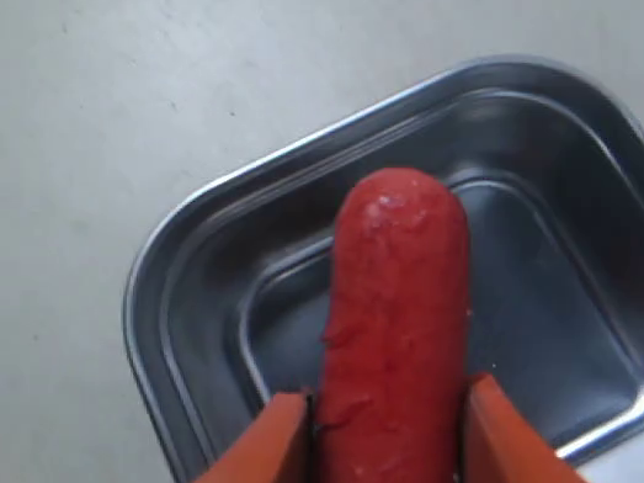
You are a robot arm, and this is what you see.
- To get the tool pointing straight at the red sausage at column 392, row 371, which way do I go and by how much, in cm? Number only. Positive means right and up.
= (0.0, 2.0)
